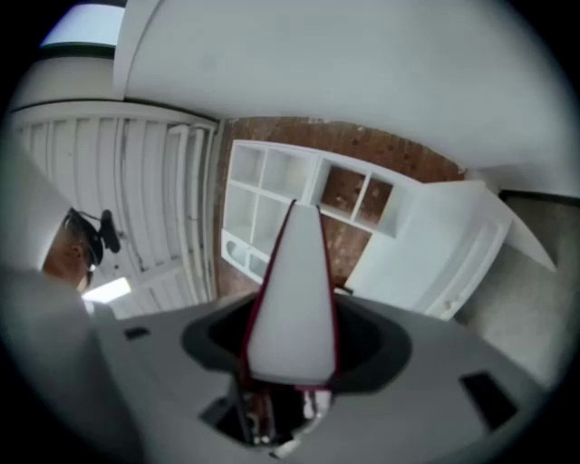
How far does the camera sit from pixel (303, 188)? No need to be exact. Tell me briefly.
Measured from the camera, pixel (303, 188) is 94 centimetres away.
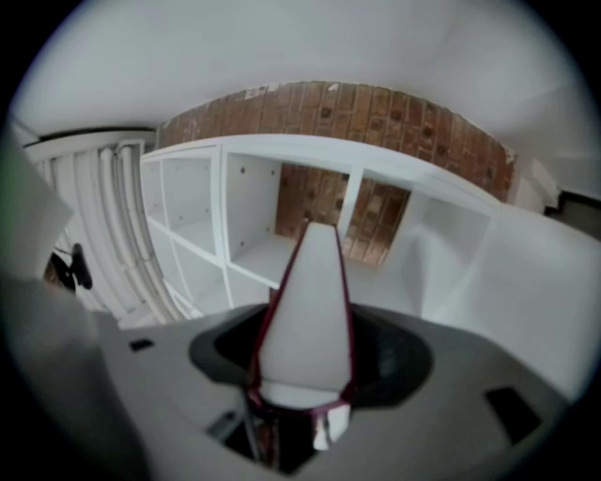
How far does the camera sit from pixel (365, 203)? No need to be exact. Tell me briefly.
Measured from the camera, pixel (365, 203) is 46 centimetres away.
